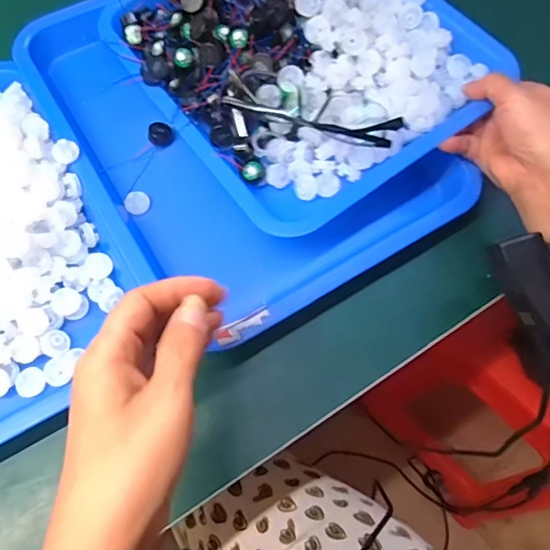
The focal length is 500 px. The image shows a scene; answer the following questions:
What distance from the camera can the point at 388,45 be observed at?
0.417 m

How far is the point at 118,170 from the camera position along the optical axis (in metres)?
0.441

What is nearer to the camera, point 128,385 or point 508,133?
point 128,385

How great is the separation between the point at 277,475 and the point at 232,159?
0.328 meters

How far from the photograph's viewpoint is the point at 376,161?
0.421 m

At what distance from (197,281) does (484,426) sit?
2.824 ft

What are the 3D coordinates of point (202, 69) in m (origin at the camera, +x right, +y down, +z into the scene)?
(-0.063, -0.177, 0.417)

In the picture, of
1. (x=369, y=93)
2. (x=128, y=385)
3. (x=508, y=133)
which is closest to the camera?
(x=128, y=385)

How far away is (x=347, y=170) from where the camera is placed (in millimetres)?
415

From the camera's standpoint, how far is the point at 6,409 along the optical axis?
1.158ft

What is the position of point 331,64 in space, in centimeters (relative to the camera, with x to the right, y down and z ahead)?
(4.6, -17.5, 40.7)

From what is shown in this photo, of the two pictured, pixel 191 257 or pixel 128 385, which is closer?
pixel 128 385

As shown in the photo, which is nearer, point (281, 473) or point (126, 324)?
point (126, 324)

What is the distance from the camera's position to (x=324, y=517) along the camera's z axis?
0.489 metres

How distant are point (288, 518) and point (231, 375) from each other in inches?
7.14

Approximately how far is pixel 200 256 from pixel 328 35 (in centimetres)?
21.2

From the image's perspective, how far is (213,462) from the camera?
1.248 ft

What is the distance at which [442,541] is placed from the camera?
3.121 feet

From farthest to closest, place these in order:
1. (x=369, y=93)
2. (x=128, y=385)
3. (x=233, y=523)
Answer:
(x=233, y=523)
(x=369, y=93)
(x=128, y=385)

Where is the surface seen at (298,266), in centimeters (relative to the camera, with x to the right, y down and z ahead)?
(2.0, -0.8, 43.7)

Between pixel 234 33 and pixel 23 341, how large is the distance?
0.966ft

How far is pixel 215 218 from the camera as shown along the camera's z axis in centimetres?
43.3

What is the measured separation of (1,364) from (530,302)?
37.4 cm
